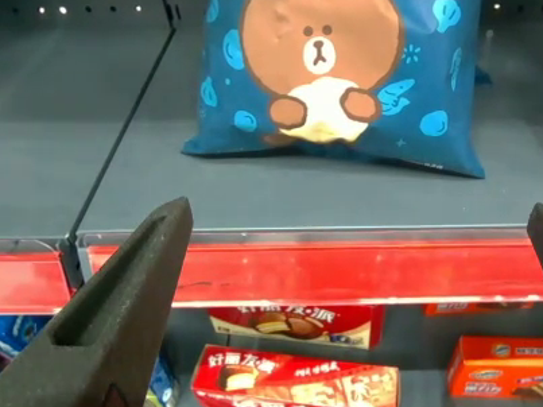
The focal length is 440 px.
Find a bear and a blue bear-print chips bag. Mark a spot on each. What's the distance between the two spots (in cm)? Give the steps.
Bear: at (324, 31), depth ≈ 23.5 cm
Blue bear-print chips bag: at (338, 68), depth ≈ 24.6 cm
Gap in the image plane ≈ 1.8 cm
Depth gap = 24.6 − 23.5 = 1.1 cm
Straight-line distance = √(gap in the image plane² + depth gap²) = √(1.8² + 1.1²) = 2.1 cm
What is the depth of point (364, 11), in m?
0.23
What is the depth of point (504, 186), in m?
0.29
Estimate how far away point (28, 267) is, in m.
0.26
